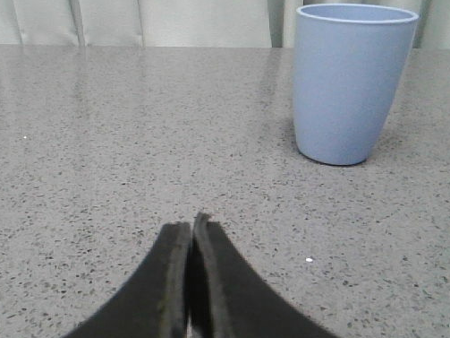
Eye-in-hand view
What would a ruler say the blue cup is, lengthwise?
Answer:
Roughly 4.7 in.
